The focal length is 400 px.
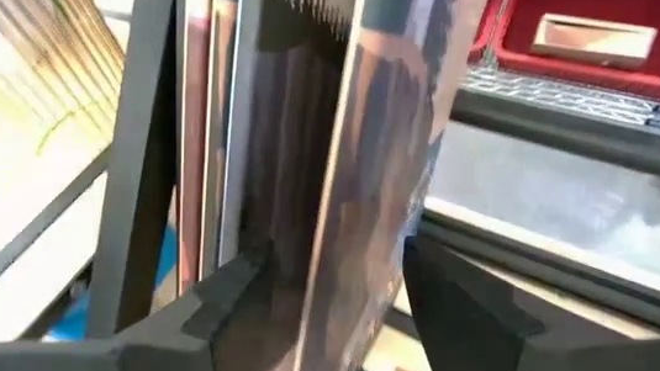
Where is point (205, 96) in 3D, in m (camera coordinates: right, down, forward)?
(-0.031, -0.022, 0.097)

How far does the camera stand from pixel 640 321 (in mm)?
271

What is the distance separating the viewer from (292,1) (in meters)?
0.09

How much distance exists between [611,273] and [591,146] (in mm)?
142

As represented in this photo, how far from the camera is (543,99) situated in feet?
4.09

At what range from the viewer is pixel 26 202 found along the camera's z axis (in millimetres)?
208

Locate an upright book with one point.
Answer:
(376,150)

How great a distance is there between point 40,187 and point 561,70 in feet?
4.13

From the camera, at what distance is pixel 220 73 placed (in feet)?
0.30

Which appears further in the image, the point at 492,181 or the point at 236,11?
the point at 492,181

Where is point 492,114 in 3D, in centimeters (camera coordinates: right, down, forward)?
(8.4, -3.7, 21.1)

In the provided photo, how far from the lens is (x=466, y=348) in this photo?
0.08 m

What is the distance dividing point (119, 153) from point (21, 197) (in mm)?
140

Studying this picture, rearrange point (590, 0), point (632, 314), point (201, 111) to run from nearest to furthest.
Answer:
1. point (201, 111)
2. point (632, 314)
3. point (590, 0)

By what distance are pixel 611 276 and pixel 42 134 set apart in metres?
0.39

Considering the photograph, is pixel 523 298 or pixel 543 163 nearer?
pixel 523 298

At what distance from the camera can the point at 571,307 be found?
0.913 feet

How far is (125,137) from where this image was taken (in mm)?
117
